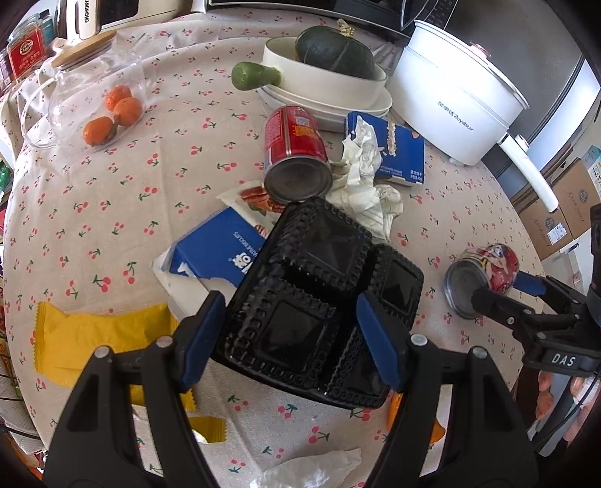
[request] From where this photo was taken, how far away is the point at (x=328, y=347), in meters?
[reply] 0.104 m
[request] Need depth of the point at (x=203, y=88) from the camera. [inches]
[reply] 10.0 in
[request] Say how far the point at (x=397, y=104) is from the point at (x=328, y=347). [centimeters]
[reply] 35.7 cm
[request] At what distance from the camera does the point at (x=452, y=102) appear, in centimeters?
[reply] 21.5 cm
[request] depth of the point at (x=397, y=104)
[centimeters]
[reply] 29.3 cm
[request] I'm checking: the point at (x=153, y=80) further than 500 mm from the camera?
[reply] No
